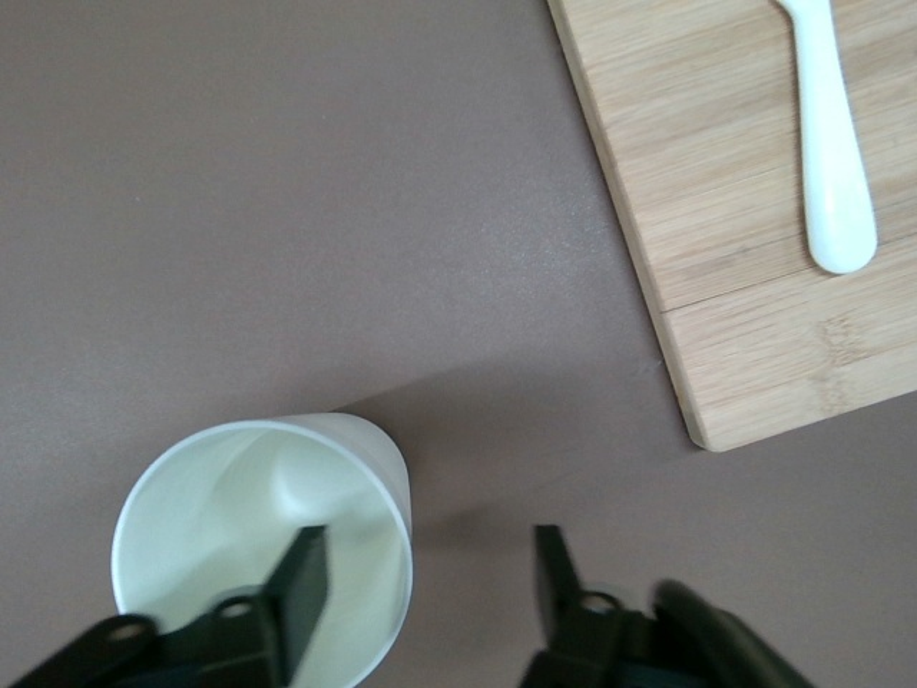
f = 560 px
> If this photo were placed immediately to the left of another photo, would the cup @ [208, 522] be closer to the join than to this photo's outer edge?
no
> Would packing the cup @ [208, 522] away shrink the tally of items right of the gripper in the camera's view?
no
